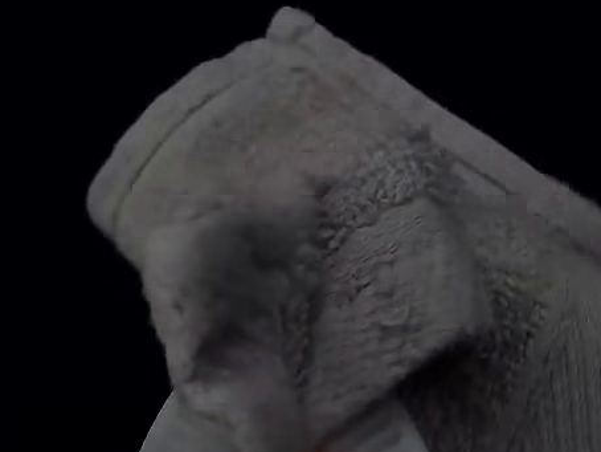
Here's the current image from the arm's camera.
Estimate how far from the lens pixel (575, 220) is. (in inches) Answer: 6.8 in.
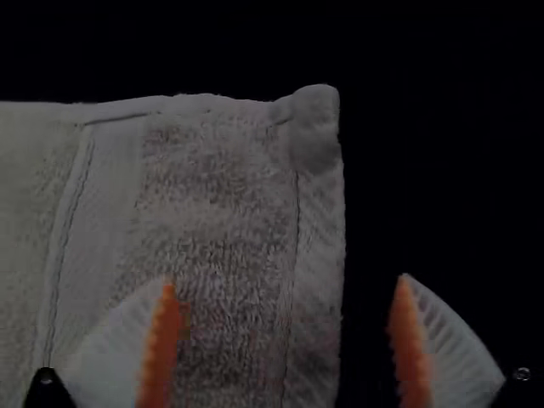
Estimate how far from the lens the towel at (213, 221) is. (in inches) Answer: 5.2 in.
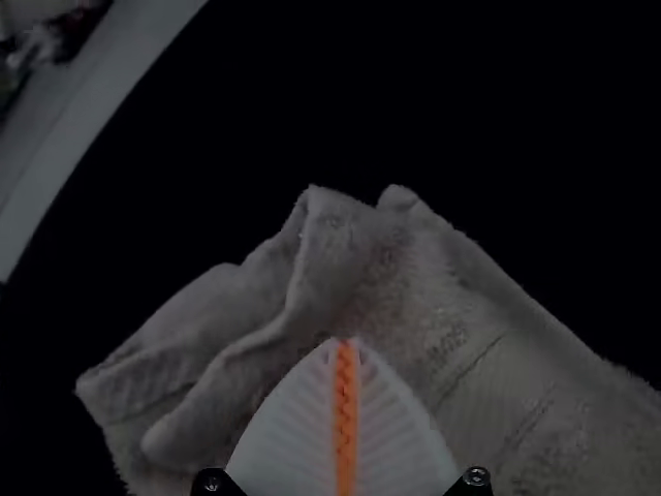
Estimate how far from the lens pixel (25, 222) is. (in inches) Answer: 19.6 in.
